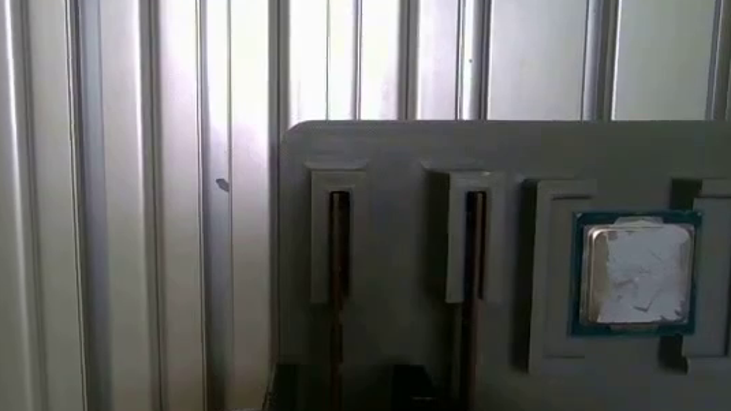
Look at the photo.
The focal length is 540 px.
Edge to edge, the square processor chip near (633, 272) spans 35mm.
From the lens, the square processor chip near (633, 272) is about 153mm away.
